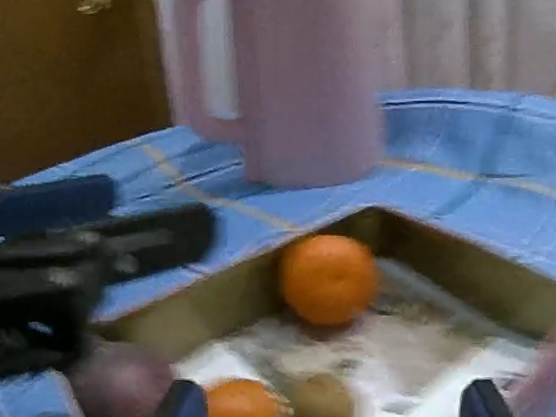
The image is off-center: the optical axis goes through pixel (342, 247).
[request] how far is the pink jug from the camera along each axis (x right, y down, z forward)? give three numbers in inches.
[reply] -0.8, -7.8, 15.2
